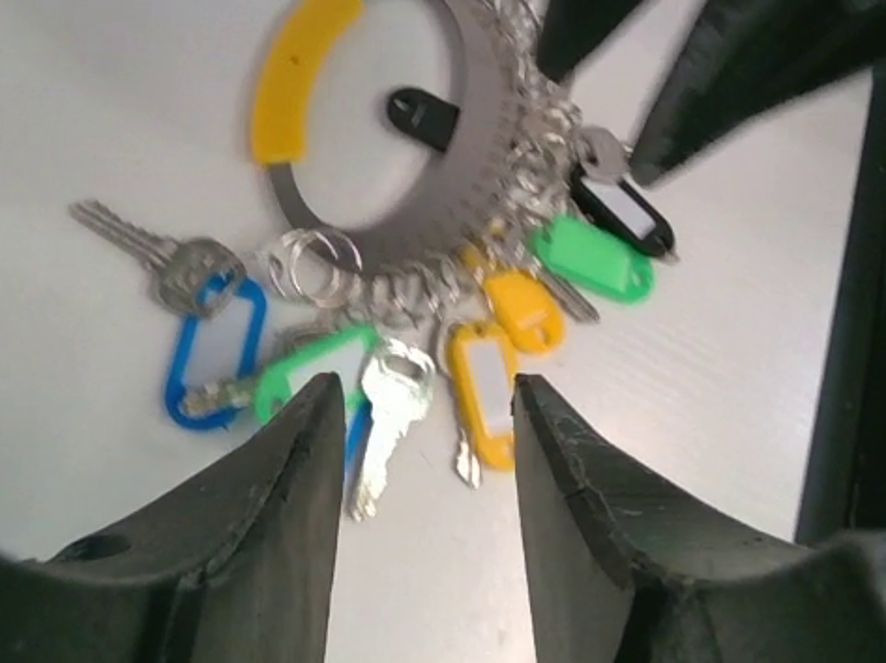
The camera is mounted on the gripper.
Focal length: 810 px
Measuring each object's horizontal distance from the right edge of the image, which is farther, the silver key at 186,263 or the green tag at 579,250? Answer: the silver key
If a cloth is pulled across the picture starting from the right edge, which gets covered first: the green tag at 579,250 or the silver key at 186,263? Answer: the green tag
